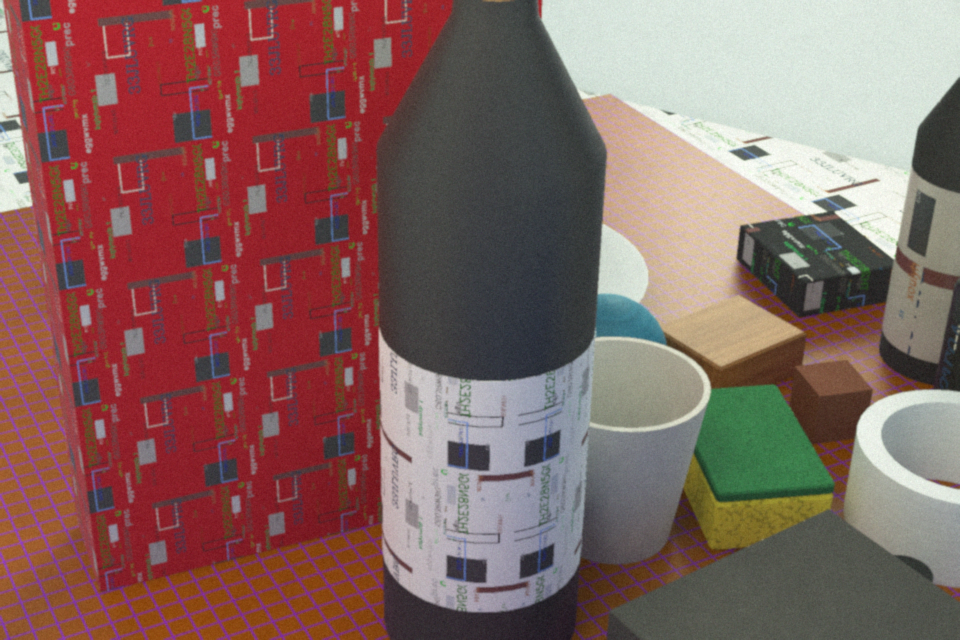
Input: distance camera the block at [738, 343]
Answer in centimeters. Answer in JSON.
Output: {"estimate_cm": 85.4}
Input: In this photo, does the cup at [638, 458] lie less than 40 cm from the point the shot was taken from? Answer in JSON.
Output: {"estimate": false}
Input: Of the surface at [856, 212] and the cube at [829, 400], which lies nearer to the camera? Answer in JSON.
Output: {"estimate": "cube at [829, 400]"}
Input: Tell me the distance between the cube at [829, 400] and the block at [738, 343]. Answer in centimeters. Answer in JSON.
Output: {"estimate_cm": 6.9}
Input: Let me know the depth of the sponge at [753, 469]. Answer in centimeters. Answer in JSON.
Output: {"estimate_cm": 73.8}
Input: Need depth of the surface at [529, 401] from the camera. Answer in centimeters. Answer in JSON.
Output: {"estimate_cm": 58.8}
